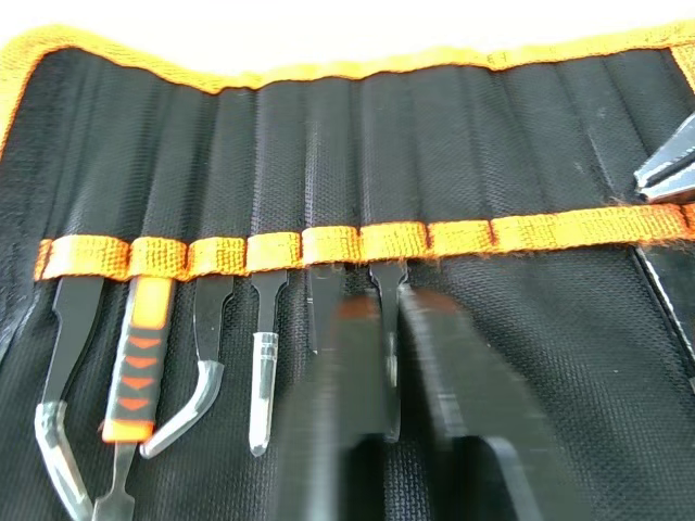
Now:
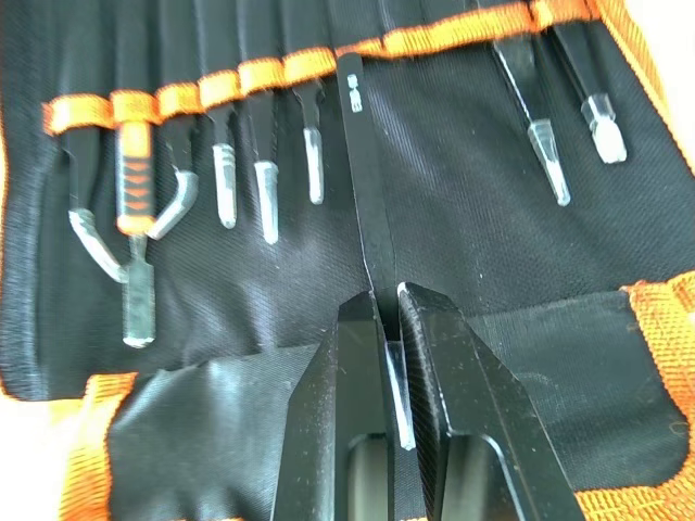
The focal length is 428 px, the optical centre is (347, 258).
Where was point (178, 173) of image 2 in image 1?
[199, 361]
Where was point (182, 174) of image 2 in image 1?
[204, 363]
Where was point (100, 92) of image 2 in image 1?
[119, 232]
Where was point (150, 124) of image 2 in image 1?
[174, 281]
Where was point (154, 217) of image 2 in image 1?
[153, 423]
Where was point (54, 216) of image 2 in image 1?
[12, 402]
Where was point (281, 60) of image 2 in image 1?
[358, 228]
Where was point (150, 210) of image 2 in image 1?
[149, 410]
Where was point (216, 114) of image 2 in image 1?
[262, 282]
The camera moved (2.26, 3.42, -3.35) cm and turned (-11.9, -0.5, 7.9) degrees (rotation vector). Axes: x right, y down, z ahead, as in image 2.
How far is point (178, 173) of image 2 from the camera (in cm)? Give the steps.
Match in image 1: (199, 361)
Lens distortion: small
With the camera's turn undone = (199, 361) rotated by (11.9, 0.5, -7.9) degrees = (217, 289)
Parallax in y = 289 - 173 = 116 px
Pixels from centre = 289 - 258 = 31 px
Depth = (focal length × move down - pixels from centre × move ahead) / parallax = (428 × 3.42 - 31 × (-3.35)) / 116 = (1463.76 - (-103.85)) / 116 = 1567.61 / 116 = 13.5 cm
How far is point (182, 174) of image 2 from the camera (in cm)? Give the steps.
Match in image 1: (204, 363)
Lens distortion: small
With the camera's turn undone = (204, 363) rotated by (11.9, 0.5, -7.9) degrees = (222, 290)
Parallax in y = 290 - 174 = 116 px
Pixels from centre = 290 - 258 = 32 px
Depth = (focal length × move down - pixels from centre × move ahead) / parallax = (428 × 3.42 - 32 × (-3.35)) / 116 = (1463.76 - (-107.2)) / 116 = 1570.96 / 116 = 13.5 cm
